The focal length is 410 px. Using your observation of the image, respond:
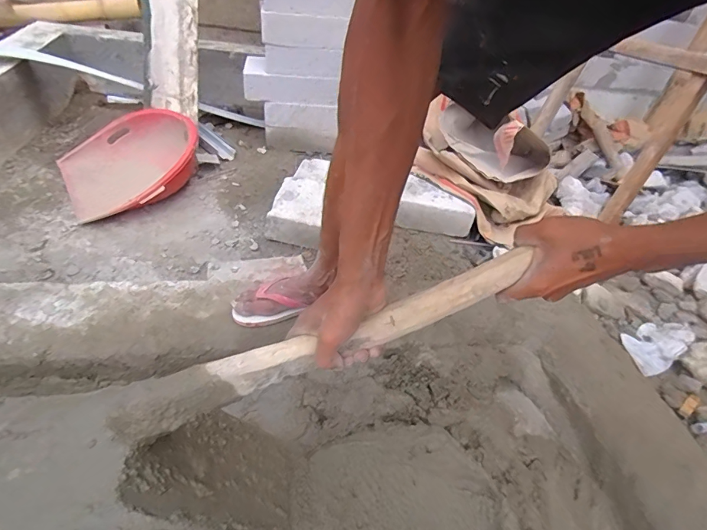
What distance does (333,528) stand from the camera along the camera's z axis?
55.9 cm

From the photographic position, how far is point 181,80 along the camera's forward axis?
139.0 cm

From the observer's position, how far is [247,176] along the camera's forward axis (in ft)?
4.613

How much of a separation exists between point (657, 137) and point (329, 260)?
1123 mm

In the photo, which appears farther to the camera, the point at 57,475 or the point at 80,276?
the point at 80,276

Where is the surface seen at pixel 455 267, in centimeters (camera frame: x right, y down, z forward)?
(29.6, 0.7, 117.9)

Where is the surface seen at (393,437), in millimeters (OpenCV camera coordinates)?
(66, 284, 672)

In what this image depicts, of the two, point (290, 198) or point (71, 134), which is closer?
point (290, 198)

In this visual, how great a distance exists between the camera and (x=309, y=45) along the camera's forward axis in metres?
1.357

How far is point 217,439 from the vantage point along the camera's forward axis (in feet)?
1.784

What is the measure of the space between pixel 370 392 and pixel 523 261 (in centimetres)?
45.2

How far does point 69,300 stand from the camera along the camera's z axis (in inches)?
31.01

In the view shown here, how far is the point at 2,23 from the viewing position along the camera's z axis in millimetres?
1589

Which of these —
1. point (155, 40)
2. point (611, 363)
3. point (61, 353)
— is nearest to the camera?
point (61, 353)

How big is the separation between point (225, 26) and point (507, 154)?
141.2 centimetres

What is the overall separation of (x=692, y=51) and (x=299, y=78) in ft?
3.848

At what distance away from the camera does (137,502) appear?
410 mm

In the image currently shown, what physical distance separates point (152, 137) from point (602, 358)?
1407 millimetres

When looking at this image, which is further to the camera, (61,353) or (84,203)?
(84,203)

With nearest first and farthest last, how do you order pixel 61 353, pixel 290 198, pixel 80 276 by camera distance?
pixel 61 353 → pixel 80 276 → pixel 290 198

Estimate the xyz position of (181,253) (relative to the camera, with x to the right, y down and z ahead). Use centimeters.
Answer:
(-45.1, -3.0, 106.7)

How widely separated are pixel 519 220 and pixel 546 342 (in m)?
0.518

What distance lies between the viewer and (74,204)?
3.883ft
